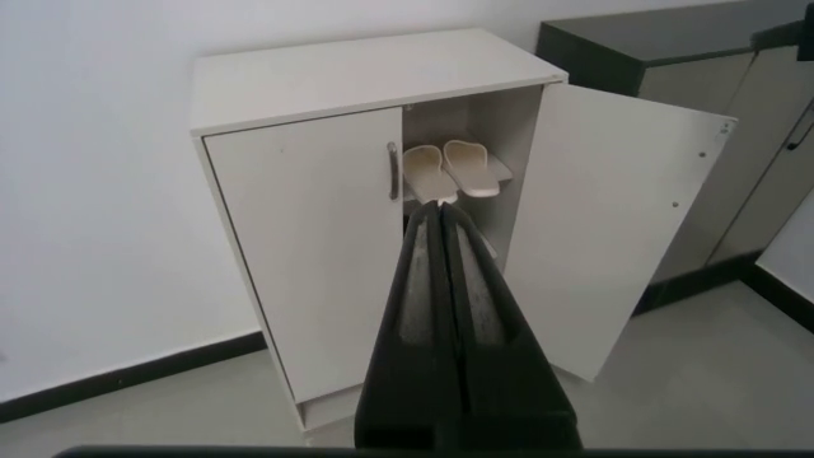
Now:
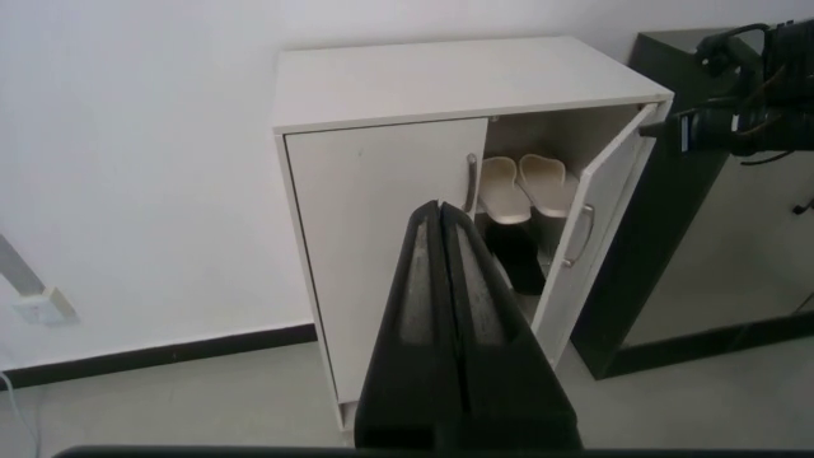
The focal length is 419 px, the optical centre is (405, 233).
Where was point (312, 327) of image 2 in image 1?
[260, 335]
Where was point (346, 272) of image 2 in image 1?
[285, 269]
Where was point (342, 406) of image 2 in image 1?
[301, 406]
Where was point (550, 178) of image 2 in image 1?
[474, 161]
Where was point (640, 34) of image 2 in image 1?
[542, 23]
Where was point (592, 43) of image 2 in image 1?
[500, 34]
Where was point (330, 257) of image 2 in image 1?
[266, 255]
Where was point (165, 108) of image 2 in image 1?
[79, 123]
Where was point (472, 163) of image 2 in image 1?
[393, 151]
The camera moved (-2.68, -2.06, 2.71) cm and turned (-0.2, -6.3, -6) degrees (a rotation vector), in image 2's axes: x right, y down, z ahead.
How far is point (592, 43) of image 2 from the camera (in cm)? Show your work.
Same point in image 1: (500, 34)
Lens distortion: small
With the camera's turn undone = (500, 34) rotated by (0.2, 6.3, 6) degrees = (571, 39)
Parallax in x = 571 − 592 = -21 px
Pixels from centre = 571 − 405 = 166 px
Depth = (focal length × move right − pixels from centre × move ahead) ÷ parallax = (419 × (-2.68) − 166 × 2.71) ÷ (-21) = (-1122.92 − 449.86) ÷ (-21) = -1572.78 ÷ (-21) = 74.9 cm
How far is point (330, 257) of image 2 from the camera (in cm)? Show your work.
Same point in image 1: (266, 255)
Lens distortion: small
With the camera's turn undone = (266, 255) rotated by (0.2, 6.3, 6) degrees = (314, 241)
Parallax in x = 314 − 330 = -16 px
Pixels from centre = 314 − 405 = -91 px
Depth = (focal length × move right − pixels from centre × move ahead) ÷ parallax = (419 × (-2.68) − (-91) × 2.71) ÷ (-16) = (-1122.92 − (-246.61)) ÷ (-16) = -876.31 ÷ (-16) = 54.8 cm
